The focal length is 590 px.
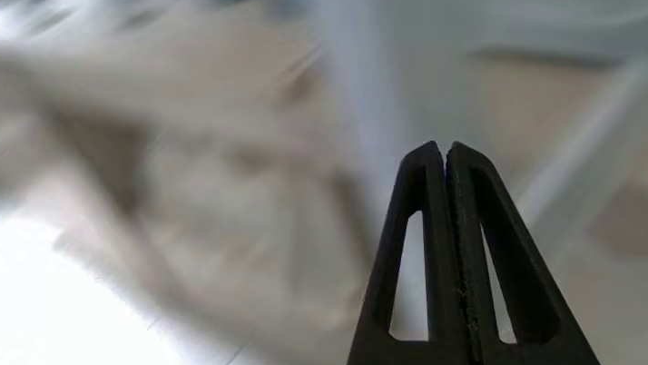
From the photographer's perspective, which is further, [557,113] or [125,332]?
[125,332]

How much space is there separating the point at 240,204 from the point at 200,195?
0.143m

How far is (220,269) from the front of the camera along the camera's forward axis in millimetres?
1317

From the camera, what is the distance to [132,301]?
190.4 cm

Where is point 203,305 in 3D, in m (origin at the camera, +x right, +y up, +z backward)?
(-0.329, -0.344, -1.715)

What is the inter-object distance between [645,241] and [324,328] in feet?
2.769

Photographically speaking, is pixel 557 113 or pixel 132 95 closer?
pixel 557 113

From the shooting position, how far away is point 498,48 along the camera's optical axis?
68.0cm

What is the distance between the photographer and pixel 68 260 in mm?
2158

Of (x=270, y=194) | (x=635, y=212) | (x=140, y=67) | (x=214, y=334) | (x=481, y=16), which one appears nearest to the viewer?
(x=635, y=212)

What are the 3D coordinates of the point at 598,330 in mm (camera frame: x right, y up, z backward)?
(384, -206, -779)

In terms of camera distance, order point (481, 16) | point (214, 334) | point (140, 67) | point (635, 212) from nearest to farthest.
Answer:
point (635, 212) < point (481, 16) < point (140, 67) < point (214, 334)

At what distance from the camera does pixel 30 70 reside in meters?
1.235

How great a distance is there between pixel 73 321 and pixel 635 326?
5.569ft

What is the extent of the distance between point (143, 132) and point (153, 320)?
0.597 meters

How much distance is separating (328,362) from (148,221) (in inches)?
22.33

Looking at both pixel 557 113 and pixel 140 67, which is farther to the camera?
pixel 140 67

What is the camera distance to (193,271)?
141.1 cm

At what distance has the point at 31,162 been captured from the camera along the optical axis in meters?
1.700

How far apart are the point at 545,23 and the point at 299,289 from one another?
2.402 feet

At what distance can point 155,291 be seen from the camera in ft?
6.127

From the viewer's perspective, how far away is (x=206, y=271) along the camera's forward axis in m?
1.358

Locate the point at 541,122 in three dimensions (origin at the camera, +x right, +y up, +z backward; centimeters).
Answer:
(22.0, 6.2, -57.2)
